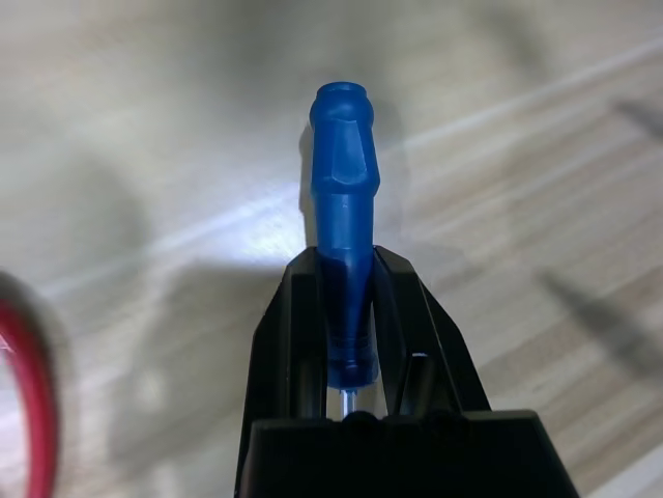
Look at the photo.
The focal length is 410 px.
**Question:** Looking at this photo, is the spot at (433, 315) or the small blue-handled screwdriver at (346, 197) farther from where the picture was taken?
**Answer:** The small blue-handled screwdriver at (346, 197)

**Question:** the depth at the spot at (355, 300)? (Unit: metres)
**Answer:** 0.12 metres

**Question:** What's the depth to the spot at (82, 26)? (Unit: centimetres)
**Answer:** 14 centimetres

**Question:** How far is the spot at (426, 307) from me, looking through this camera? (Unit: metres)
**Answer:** 0.09 metres

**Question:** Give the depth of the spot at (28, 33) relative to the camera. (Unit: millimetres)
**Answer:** 140 millimetres

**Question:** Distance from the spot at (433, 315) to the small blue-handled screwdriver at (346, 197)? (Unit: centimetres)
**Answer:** 4 centimetres

